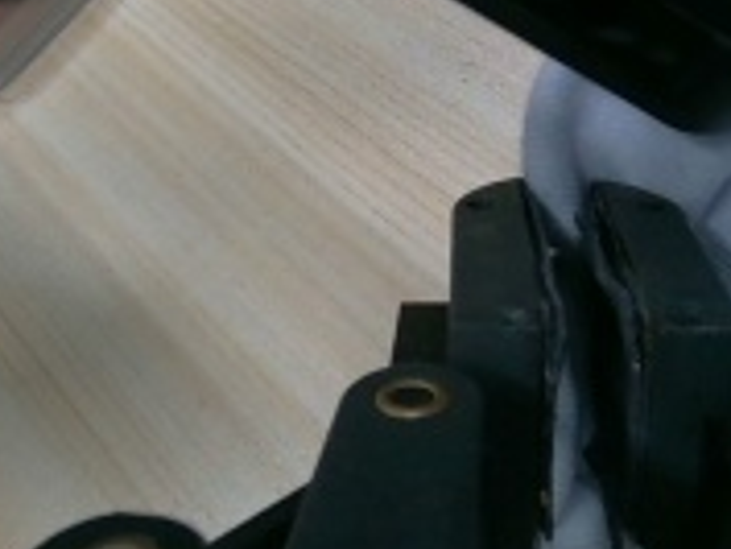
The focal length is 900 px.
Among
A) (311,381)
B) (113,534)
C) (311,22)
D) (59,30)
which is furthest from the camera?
(59,30)

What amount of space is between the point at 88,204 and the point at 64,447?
47 millimetres

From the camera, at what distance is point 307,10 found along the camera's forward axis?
176 mm

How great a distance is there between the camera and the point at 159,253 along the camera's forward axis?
6.72 inches

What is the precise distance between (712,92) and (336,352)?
0.304 ft

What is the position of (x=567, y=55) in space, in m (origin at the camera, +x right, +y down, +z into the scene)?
(0.015, -0.017, 0.066)

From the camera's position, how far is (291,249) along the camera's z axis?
6.27 inches

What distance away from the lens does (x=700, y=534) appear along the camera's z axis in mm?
70

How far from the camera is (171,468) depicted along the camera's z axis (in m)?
0.15

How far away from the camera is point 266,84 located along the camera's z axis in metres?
0.17

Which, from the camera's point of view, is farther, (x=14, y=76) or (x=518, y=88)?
(x=14, y=76)

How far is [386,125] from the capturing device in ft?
0.52

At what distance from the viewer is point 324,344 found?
0.15m

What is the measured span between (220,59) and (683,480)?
0.450ft

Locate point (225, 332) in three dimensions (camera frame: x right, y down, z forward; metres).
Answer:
(-0.023, 0.010, 0.159)

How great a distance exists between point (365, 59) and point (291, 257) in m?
0.04

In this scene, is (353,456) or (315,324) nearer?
(353,456)

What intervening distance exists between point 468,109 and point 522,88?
1.0 cm

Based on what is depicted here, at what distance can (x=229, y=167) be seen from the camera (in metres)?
0.17

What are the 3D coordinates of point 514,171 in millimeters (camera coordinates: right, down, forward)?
(25, -17, 146)

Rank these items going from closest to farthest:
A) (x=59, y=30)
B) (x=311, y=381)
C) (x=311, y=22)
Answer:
(x=311, y=381), (x=311, y=22), (x=59, y=30)
